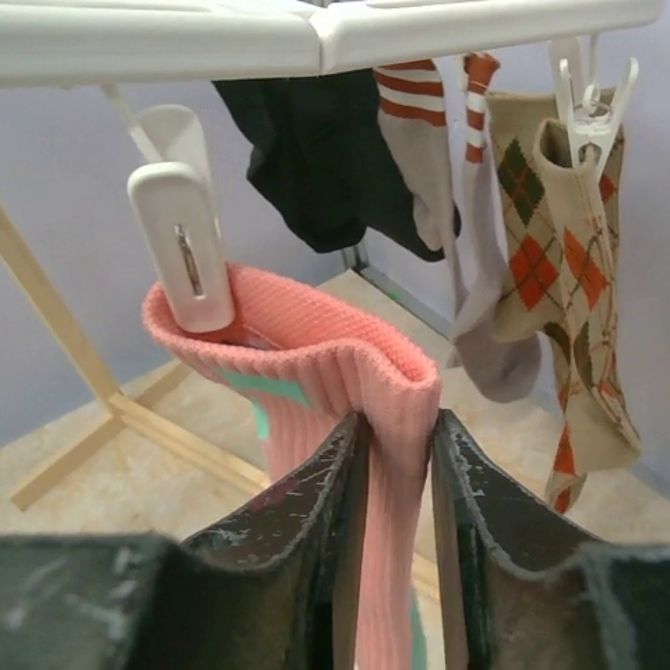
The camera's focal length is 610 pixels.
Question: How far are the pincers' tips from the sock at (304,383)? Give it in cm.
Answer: 2.6

